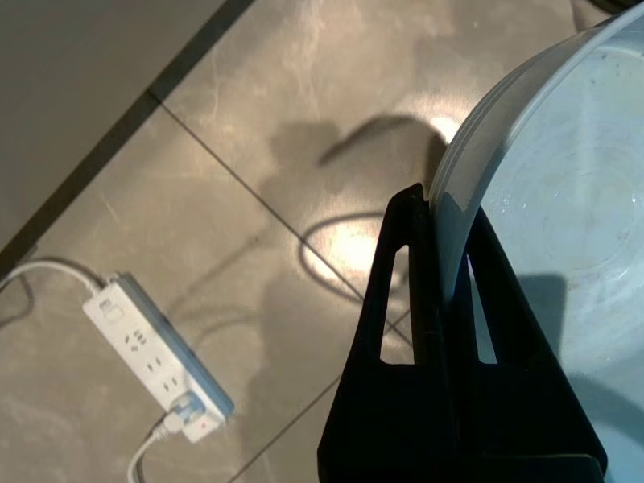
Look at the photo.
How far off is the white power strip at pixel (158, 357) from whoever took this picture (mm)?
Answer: It's 648 millimeters away.
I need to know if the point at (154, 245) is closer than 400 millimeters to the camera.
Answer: no
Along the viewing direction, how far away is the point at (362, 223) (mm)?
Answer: Estimated at 612 millimeters.
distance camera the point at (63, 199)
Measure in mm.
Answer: The depth is 660 millimeters.
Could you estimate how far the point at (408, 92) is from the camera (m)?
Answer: About 0.574 meters from the camera.
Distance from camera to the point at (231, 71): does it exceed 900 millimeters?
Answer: no
